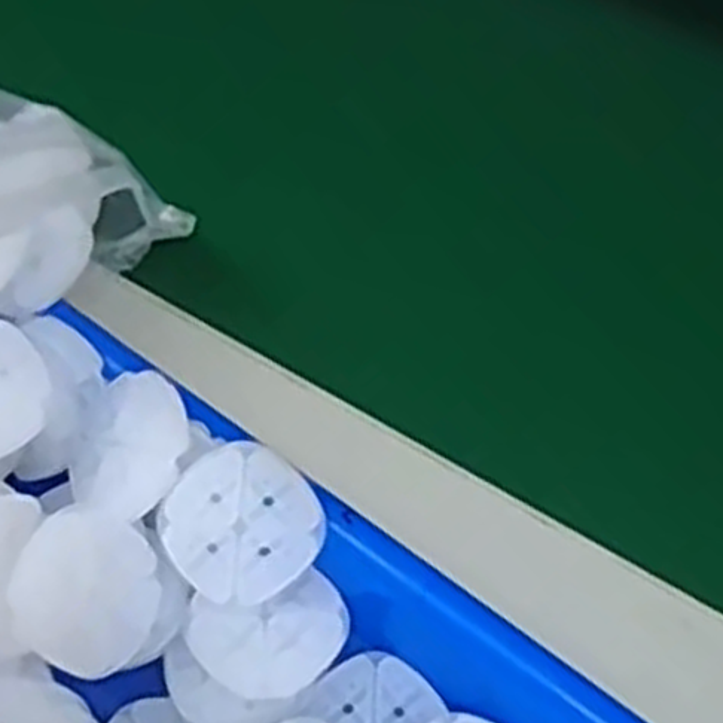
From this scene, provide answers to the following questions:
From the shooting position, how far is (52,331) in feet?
1.01

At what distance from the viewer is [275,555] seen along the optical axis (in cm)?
28.1

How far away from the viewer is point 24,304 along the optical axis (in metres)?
0.30

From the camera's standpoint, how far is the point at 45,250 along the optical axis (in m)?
0.30

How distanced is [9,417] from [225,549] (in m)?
0.06

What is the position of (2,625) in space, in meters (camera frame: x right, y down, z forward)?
(-0.079, 0.058, 0.257)

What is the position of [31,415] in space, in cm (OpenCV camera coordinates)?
(-7.9, 1.3, 28.2)

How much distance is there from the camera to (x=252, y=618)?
28.2 centimetres

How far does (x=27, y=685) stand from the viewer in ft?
0.88

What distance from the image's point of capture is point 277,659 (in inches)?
11.00

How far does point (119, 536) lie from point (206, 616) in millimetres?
28

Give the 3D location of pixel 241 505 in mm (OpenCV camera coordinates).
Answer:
(-28, 34, 279)

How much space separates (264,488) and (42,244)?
0.08 m

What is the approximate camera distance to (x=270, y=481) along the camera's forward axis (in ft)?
0.92

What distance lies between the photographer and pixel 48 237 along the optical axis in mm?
297
